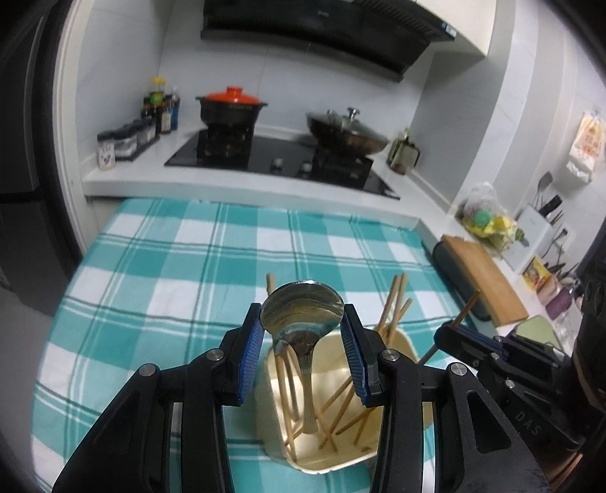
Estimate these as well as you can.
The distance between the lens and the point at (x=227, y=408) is 23.5 cm.
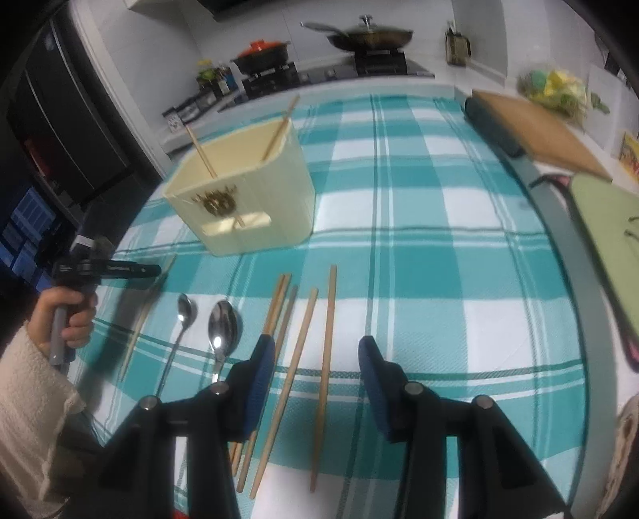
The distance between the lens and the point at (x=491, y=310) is 20.1 cm.
